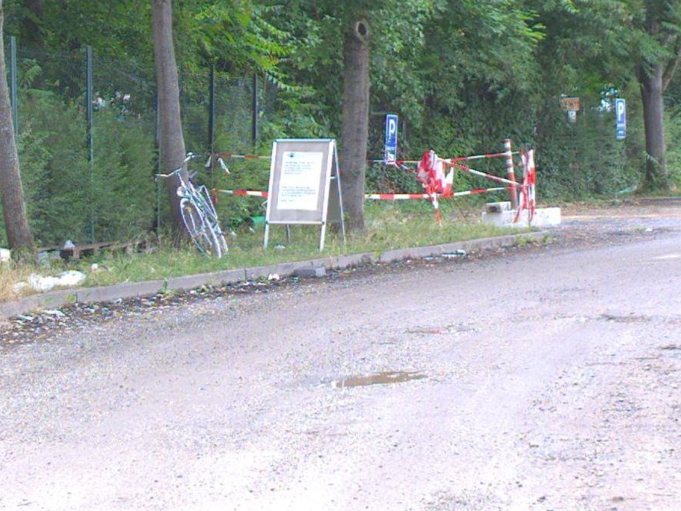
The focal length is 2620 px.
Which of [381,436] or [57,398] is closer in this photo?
[381,436]

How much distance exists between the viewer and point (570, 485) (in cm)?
1114

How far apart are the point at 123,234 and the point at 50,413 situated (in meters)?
13.0

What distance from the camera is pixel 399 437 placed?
12.7 meters

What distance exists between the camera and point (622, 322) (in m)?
18.7

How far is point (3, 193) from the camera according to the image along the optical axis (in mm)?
22111

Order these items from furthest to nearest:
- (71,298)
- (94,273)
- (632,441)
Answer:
(94,273), (71,298), (632,441)

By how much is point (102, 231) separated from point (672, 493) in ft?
48.8

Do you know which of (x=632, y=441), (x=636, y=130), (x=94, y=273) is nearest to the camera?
(x=632, y=441)

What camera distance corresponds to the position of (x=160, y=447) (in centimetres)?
1226

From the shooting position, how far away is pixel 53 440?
1258cm

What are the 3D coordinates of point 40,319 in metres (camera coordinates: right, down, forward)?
(-2.17, 0.46, 18.90)

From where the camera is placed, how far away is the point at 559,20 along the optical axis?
4594 cm

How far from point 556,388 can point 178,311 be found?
5.58 m

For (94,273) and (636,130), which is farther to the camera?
(636,130)

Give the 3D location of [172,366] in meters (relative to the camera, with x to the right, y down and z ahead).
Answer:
(-1.01, 0.66, 15.74)

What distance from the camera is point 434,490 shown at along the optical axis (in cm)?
1090

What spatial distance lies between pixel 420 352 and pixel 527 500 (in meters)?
5.85

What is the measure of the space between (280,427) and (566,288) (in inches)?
356

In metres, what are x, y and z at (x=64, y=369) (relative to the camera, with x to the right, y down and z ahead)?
(-1.64, 0.67, 15.49)

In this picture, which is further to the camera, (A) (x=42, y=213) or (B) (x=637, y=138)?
(B) (x=637, y=138)

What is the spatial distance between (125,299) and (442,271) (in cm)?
483

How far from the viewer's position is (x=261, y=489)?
1092 cm
